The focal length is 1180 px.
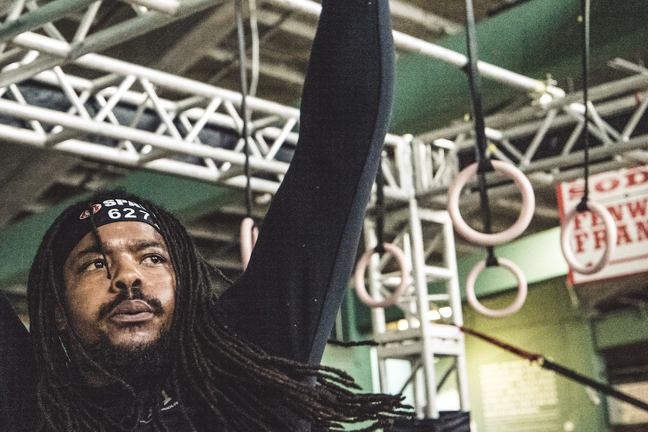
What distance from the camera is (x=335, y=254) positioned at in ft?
4.49

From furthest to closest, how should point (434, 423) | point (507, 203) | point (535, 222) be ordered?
point (535, 222) → point (507, 203) → point (434, 423)

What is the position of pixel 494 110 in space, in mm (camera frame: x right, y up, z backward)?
(1134, 712, -8032)

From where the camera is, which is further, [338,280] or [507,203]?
[507,203]

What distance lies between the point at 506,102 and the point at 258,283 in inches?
260

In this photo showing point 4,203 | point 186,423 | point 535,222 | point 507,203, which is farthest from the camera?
point 535,222

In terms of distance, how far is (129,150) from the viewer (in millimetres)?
7082

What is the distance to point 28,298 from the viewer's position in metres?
1.57

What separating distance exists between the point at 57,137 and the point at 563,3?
3.10m

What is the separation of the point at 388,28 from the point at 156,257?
403 millimetres

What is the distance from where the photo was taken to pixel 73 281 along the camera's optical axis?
1460mm

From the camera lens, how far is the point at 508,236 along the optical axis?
443 cm

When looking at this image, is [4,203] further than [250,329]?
Yes

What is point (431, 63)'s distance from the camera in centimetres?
776

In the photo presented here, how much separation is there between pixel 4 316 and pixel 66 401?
6.8 inches

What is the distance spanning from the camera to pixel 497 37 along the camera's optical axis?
24.7 feet

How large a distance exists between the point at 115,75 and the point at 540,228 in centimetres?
831

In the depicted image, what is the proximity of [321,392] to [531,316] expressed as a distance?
50.0 ft

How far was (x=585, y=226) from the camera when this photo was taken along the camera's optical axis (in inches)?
305

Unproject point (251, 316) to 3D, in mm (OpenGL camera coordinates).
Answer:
(-88, -120, -1425)

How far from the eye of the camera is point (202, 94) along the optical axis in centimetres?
691

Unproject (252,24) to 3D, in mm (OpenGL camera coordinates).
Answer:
(-386, 1047, -6359)

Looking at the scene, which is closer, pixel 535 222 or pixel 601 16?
pixel 601 16
